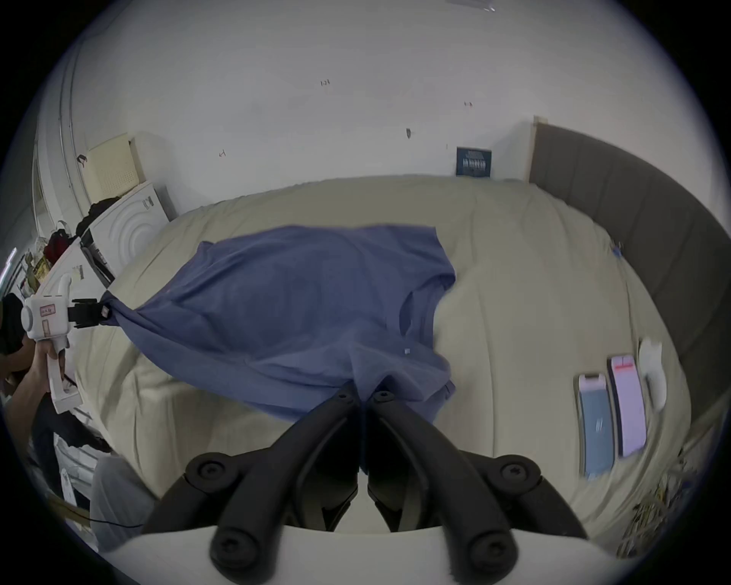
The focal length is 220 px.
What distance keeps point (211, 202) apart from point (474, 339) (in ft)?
5.001

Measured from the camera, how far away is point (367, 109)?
2.350 feet

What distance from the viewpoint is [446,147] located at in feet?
2.617

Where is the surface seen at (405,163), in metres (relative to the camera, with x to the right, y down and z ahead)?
(0.184, -0.601, 0.880)

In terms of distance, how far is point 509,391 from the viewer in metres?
0.199

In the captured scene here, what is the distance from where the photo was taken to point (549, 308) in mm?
263

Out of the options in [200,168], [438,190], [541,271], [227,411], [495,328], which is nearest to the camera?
[227,411]

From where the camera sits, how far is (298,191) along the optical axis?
809 mm

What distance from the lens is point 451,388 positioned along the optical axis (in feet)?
0.684

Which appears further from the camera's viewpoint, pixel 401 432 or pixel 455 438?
pixel 455 438

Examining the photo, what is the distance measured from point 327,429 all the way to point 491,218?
1.847 ft

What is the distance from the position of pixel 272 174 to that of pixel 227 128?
0.391 metres

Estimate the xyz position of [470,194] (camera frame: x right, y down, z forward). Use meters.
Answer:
(0.332, -0.310, 0.586)

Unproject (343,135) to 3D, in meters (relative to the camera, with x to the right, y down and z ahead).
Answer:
(-0.098, -0.713, 0.809)

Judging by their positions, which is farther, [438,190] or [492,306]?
[438,190]

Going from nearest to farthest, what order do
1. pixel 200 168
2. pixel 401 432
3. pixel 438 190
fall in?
pixel 401 432 < pixel 438 190 < pixel 200 168

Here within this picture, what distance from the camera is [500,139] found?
2.321 ft

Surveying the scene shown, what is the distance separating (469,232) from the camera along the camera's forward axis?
16.68 inches

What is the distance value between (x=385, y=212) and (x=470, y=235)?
224 mm

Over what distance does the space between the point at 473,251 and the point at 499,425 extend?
307mm

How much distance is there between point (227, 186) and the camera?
99.9 centimetres

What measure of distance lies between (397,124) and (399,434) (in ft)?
3.462
